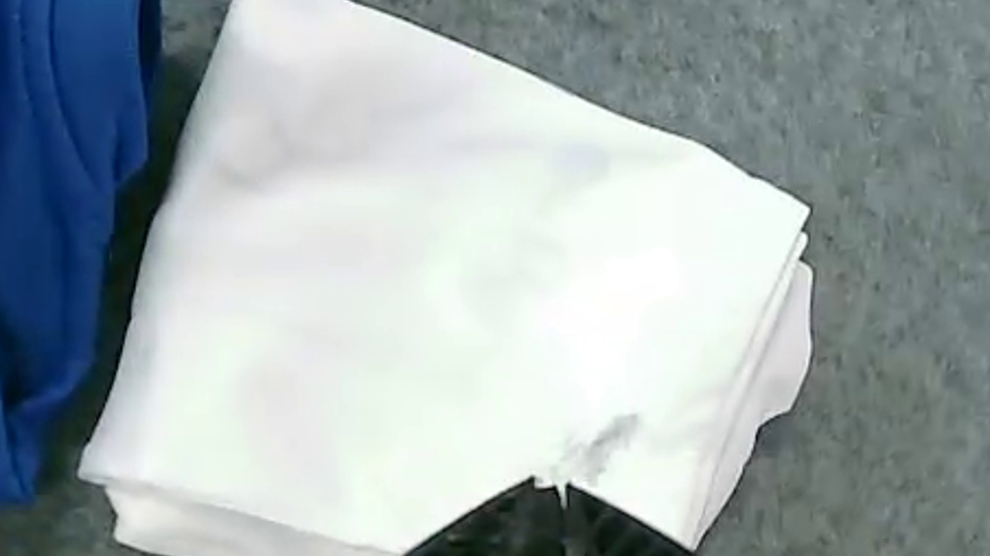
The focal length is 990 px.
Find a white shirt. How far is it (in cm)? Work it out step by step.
Pixel: (428, 261)
Edges: (151, 234), (749, 448)
Size in the image = √((749 - 151)² + (448 - 234)²) = 635 px
Actual size ≈ 16.6 cm
Depth = focal length · actual size / size in the image = 990 · 16.6 / 635 = 25.9 cm
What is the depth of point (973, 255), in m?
0.354
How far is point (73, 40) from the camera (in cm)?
20.5
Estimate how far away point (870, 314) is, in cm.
33.9
